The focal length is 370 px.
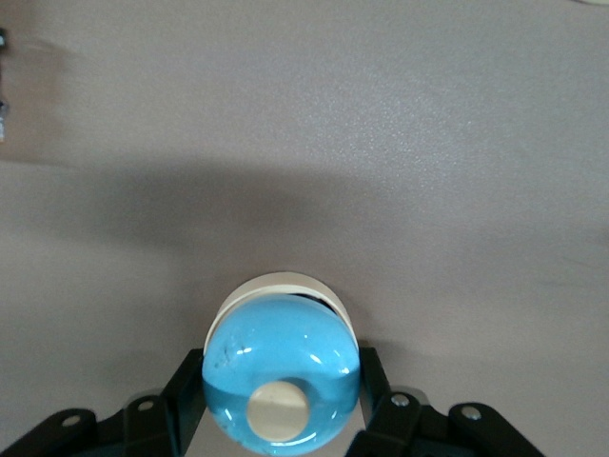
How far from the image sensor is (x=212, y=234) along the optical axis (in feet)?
0.480

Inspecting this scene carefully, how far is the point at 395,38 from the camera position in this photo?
0.136 metres

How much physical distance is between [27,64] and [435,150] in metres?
0.156

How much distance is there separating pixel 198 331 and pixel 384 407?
82 mm

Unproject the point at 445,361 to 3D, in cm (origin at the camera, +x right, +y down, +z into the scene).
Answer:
(6.0, 5.7, 15.8)

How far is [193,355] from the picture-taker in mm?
147

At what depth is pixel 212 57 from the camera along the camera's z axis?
135mm

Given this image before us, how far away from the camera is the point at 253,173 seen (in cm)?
14.3

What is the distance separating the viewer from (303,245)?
14.8 cm

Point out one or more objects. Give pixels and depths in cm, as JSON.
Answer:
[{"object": "bell", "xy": [281, 366], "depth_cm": 11.7}]

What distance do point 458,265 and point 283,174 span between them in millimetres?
80

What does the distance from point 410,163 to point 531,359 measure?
10.2 cm

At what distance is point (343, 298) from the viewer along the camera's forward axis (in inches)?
5.99

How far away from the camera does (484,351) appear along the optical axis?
0.158m

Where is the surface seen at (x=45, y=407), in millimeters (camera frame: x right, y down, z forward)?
(-113, 76, 157)
